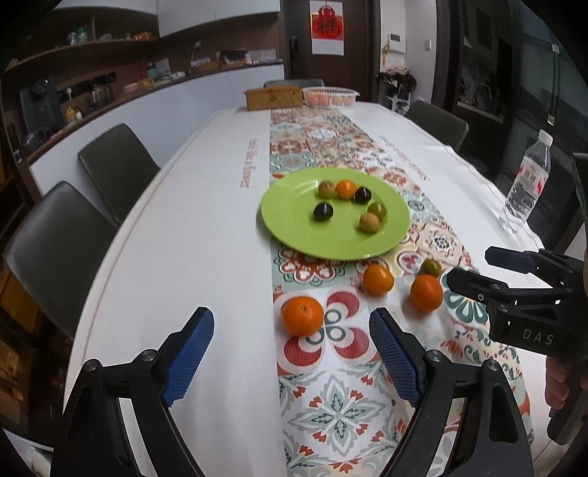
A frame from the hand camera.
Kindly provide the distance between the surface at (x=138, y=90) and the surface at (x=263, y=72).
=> 0.99 metres
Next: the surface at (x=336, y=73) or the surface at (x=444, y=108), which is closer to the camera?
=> the surface at (x=444, y=108)
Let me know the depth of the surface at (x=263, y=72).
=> 1.39 metres
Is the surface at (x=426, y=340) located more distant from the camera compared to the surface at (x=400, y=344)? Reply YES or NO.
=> YES
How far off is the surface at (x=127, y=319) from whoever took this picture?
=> 0.22 metres
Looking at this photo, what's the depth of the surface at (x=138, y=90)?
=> 1.04 metres
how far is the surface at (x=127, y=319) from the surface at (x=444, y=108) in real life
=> 2.25 metres
